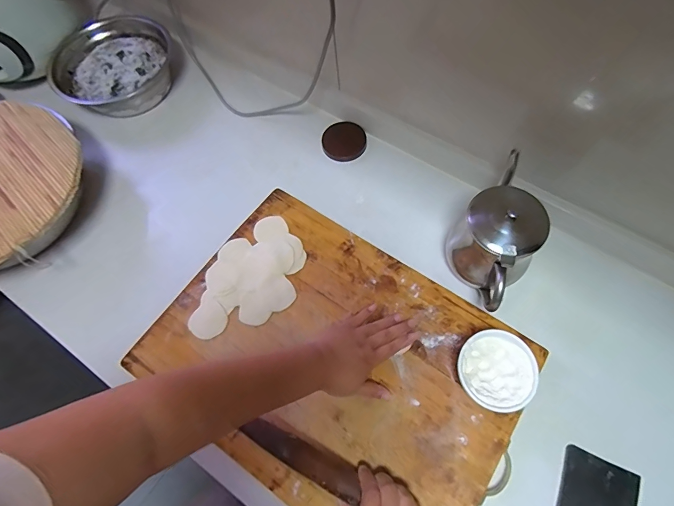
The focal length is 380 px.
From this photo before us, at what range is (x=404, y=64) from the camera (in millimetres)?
638

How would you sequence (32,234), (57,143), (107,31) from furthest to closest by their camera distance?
(107,31) → (57,143) → (32,234)

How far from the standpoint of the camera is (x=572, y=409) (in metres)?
0.508

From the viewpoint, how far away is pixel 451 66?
619mm

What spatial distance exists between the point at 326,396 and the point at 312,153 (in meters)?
0.422

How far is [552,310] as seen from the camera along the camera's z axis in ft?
1.870

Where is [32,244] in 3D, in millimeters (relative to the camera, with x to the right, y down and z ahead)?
(-431, -12, 571)

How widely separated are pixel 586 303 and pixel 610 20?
41.4cm

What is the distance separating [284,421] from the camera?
509 mm

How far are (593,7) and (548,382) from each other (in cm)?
54.4

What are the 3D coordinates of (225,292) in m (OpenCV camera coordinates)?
(-0.166, 0.060, 0.584)

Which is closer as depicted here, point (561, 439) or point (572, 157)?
point (561, 439)

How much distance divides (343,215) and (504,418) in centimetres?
39.1

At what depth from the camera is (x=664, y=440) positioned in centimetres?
47.9

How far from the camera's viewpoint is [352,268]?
58.9cm

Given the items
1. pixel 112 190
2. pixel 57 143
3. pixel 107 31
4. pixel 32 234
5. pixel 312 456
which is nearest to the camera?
pixel 312 456

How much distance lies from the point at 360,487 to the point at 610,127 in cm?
62.9

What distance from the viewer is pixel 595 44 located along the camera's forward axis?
546 mm

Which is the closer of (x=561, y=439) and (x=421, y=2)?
(x=561, y=439)

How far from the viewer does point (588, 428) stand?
49.4 cm

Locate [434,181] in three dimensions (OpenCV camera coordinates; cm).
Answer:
(17.1, -12.3, 64.9)

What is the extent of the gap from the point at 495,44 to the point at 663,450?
0.625 metres

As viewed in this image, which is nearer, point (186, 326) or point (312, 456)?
point (312, 456)
